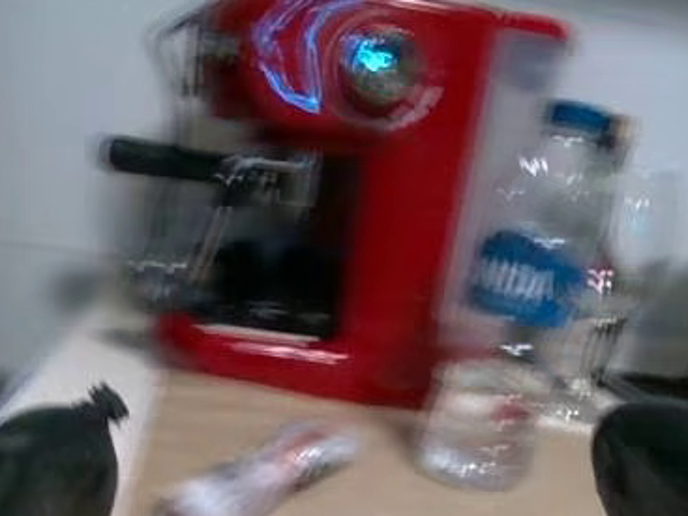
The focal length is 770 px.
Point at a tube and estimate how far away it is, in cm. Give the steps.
Position in the image: (248, 481)
Edges: (238, 458), (267, 515)
Size in the image = sqrt((267 - 238)^2 + (515 - 458)^2) = 64 px
Actual size: about 3.0 cm
Depth = focal length * actual size / size in the image = 770 * 3.0 / 64 = 36.1 cm
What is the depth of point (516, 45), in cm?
48.3
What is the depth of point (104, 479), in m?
0.095
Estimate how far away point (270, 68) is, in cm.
47.7
